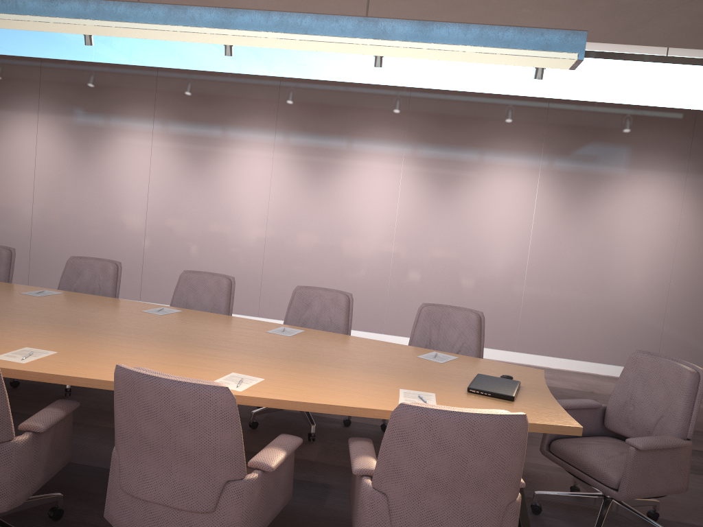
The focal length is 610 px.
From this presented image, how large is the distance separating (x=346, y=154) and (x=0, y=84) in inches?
180

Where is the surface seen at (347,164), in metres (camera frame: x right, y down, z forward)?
(-0.05, -1.17, 7.21)

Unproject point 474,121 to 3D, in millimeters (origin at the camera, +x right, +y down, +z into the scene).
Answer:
(1408, -1620, 6957)

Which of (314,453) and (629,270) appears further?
(629,270)

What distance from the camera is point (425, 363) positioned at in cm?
348

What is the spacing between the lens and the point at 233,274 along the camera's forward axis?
7508 millimetres

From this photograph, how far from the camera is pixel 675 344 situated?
6.82 metres

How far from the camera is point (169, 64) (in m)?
7.76

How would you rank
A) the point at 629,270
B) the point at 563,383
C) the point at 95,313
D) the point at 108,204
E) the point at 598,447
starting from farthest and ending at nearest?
1. the point at 108,204
2. the point at 629,270
3. the point at 563,383
4. the point at 95,313
5. the point at 598,447

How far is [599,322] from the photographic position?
692 centimetres

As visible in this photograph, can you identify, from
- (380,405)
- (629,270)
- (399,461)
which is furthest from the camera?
(629,270)

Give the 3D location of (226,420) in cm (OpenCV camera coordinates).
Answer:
(-43, 53, 207)

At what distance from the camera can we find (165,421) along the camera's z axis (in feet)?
6.85

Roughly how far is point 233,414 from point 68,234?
6.63 m

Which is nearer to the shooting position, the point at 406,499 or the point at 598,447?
the point at 406,499

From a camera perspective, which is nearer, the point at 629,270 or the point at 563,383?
the point at 563,383

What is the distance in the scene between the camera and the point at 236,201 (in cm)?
744

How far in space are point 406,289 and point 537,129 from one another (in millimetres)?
2355

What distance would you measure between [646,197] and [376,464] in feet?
18.9

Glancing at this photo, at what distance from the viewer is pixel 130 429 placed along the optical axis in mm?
2163

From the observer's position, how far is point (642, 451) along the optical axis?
2.93 m

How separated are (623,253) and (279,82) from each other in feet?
14.6

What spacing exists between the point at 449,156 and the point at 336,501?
4.67 metres
